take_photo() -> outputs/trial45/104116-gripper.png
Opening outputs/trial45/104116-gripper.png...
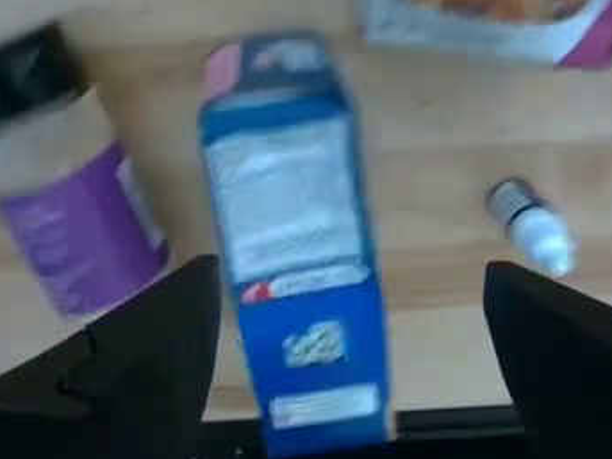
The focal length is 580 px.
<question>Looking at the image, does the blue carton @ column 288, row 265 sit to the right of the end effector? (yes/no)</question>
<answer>no</answer>
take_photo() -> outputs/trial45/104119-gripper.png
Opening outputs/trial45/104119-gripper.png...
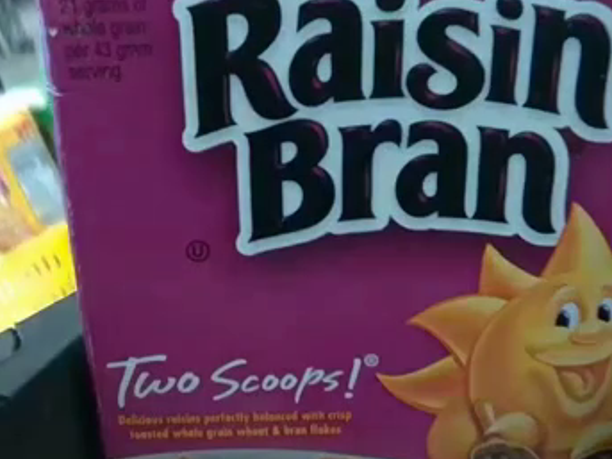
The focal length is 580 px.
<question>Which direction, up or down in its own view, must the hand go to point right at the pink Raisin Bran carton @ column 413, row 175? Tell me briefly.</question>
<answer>That's a move up.</answer>
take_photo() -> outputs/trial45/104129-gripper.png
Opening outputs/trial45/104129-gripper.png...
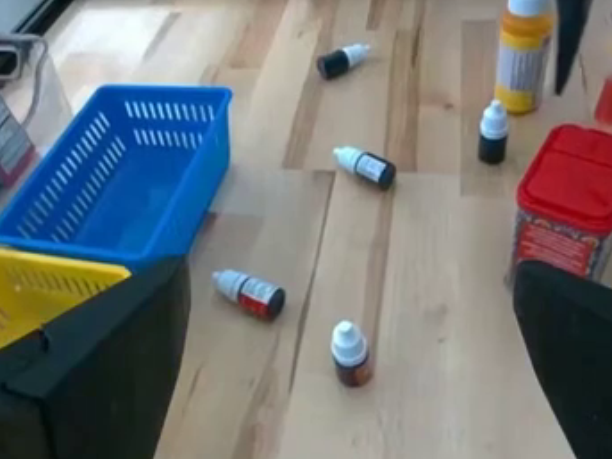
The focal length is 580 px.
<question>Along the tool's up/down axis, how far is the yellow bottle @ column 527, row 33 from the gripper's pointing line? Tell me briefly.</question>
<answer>17 mm up in the tool frame.</answer>
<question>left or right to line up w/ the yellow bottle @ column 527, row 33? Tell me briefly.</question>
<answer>Right!</answer>
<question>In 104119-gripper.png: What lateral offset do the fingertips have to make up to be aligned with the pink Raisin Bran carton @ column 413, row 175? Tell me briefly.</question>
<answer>Roughly 2 mm right.</answer>
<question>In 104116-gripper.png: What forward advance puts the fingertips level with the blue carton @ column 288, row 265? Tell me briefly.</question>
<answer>Roughly 45 mm.</answer>
